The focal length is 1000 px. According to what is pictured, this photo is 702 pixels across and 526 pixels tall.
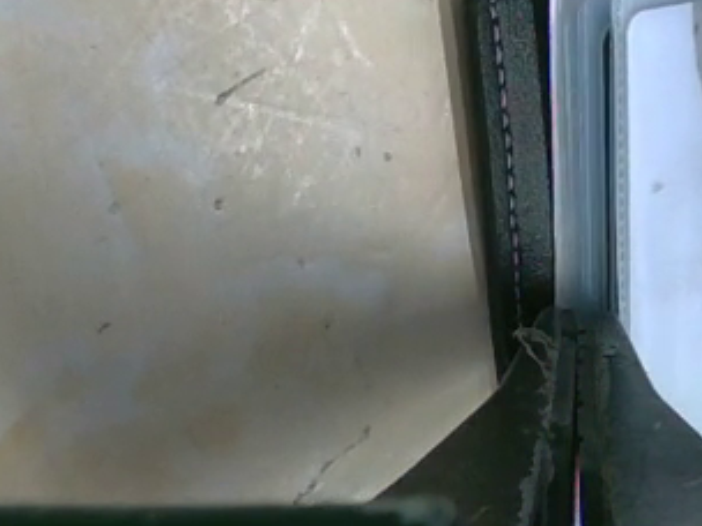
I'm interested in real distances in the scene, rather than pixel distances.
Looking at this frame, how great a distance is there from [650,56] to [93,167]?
0.234 feet

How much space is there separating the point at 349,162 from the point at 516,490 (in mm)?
57

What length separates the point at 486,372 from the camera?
0.149 m

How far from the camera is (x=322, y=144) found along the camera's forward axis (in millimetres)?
125

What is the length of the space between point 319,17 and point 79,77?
0.091ft

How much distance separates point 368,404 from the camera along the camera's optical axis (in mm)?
140

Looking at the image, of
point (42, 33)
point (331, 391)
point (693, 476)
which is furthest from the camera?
point (331, 391)

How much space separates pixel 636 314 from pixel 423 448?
36 millimetres

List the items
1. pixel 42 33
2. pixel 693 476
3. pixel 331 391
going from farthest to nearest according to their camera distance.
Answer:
1. pixel 331 391
2. pixel 42 33
3. pixel 693 476

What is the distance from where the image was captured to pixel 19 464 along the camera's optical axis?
11.9 centimetres

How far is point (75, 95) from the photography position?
11.1cm

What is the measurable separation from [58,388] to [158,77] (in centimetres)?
3.6

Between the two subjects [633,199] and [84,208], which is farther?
[633,199]

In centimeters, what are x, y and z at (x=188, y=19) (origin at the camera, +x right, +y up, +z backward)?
(-1.7, 2.7, -11.4)

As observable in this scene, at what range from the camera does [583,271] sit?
14.1 cm

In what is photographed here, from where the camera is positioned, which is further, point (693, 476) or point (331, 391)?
point (331, 391)

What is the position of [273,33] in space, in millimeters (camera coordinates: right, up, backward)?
(-8, 27, -119)

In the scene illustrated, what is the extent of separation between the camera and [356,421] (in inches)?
5.49

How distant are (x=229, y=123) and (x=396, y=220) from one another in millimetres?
26

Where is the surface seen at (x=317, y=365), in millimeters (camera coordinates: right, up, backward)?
(-4, -13, -134)

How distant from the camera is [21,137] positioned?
0.110m

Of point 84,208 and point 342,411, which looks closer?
point 84,208

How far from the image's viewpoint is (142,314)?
121 millimetres
